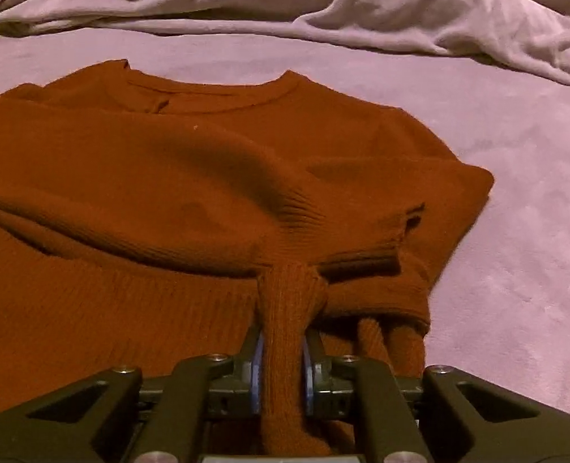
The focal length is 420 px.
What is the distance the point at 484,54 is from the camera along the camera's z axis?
0.475 meters

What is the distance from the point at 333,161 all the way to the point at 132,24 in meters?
0.450

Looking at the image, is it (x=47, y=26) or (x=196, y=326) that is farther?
(x=47, y=26)

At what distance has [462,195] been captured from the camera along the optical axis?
0.230 meters

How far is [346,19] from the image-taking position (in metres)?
0.473

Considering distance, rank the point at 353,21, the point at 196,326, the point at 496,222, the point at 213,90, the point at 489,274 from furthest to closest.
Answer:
the point at 353,21 → the point at 213,90 → the point at 496,222 → the point at 489,274 → the point at 196,326

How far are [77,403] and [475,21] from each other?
0.558m

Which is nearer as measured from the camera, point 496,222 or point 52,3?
point 496,222

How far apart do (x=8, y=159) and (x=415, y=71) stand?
0.398 m

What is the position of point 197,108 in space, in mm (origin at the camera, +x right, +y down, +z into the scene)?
(-68, -96, 315)

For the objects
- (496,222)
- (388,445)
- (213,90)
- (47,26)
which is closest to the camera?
(388,445)

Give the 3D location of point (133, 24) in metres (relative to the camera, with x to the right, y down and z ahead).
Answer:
(-0.219, -0.302, 0.530)

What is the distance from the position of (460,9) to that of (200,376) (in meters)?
0.537

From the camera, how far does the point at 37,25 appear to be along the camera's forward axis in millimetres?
568

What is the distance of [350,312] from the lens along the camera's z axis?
16.0cm

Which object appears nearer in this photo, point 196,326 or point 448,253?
point 196,326

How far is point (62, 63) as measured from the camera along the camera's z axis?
17.47 inches

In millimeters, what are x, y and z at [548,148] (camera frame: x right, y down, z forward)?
(228, -73, 309)

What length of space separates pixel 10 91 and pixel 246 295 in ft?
1.193

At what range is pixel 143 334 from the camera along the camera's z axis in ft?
0.490

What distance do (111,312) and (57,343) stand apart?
0.026m

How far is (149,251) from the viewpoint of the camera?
0.187 meters

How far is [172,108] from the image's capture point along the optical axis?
1.034 ft
